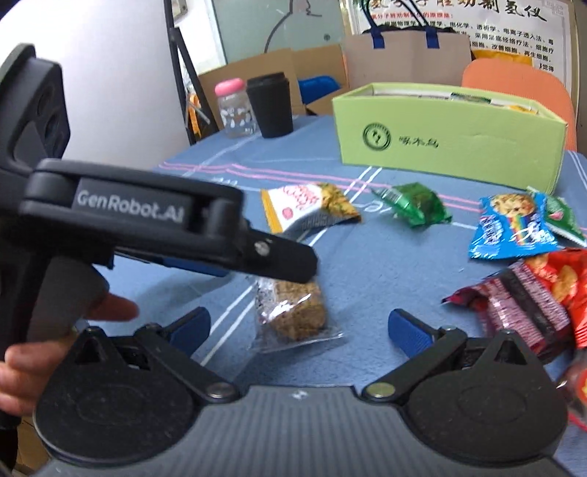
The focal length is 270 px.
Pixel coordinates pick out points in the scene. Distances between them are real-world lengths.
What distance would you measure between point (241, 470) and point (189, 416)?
0.017m

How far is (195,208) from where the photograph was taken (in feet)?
0.213

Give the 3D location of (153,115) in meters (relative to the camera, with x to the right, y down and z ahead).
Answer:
(-0.460, -0.408, 0.689)

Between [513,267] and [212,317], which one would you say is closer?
[513,267]

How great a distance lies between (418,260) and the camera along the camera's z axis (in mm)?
191

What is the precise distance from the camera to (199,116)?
2.478 ft

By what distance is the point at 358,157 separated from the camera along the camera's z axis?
0.329 metres

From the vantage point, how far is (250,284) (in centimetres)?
20.5

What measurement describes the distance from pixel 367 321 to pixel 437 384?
108 millimetres

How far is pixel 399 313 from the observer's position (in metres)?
0.121

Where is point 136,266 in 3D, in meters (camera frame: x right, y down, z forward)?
(-0.179, 0.021, 0.259)

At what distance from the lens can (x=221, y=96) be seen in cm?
51.6

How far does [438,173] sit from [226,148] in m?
0.414

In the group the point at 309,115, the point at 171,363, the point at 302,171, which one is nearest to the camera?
the point at 171,363

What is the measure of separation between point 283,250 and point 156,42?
884mm

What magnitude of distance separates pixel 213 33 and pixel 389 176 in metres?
1.692

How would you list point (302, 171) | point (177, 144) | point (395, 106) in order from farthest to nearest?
point (177, 144) > point (302, 171) > point (395, 106)

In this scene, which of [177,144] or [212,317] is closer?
[212,317]

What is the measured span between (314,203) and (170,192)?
17.8cm

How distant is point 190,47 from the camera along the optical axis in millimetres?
1409

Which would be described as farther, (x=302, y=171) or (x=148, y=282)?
(x=302, y=171)

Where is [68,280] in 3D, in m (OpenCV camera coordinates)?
(-0.101, 0.015, 0.086)

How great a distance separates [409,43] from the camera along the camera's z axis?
630mm
